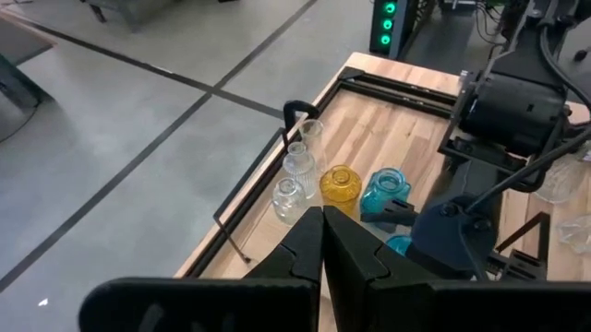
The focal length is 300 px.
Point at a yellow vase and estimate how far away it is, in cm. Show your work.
Location: (339, 180)
Endpoints: (321, 189), (359, 193)
Size in the image = sqrt((359 - 321)^2 + (193 - 189)^2) = 38 px
Physical size: about 6.6 cm
Distance from the camera = focal length * physical size / size in the image = 300 * 6.6 / 38 = 52.1 cm
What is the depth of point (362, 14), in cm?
287.3
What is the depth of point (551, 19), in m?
0.275
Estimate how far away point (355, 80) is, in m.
0.862
